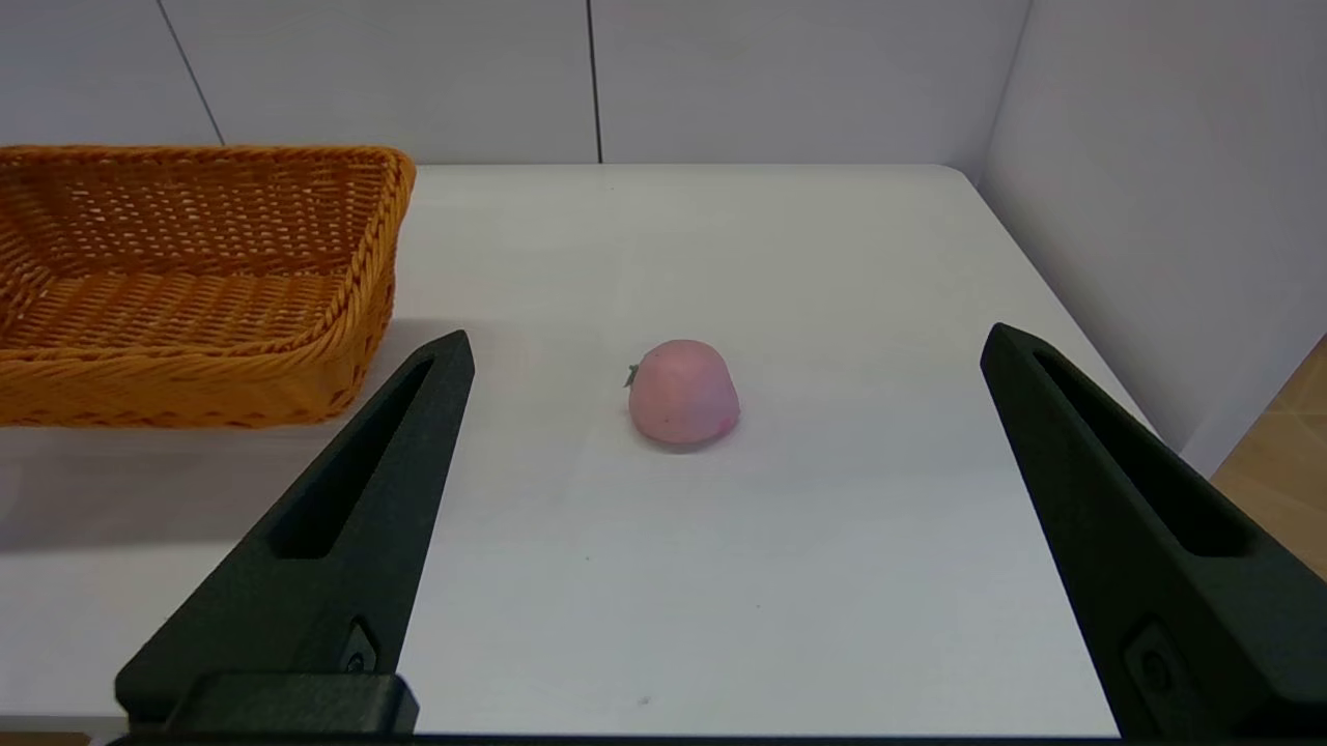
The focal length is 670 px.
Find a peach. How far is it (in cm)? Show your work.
Position in the image: (683, 394)
Edges: (660, 345), (700, 448)
Apparent size = √((700 − 660)² + (448 − 345)²) = 110 px
Actual size ≈ 6.1 cm
Depth = focal length × actual size ÷ apparent size = 670 × 6.1 ÷ 110 = 37.2 cm
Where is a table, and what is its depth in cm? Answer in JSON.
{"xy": [829, 580], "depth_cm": 31.3}
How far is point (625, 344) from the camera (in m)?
0.46
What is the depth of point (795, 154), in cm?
69.2
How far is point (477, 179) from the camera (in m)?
0.68
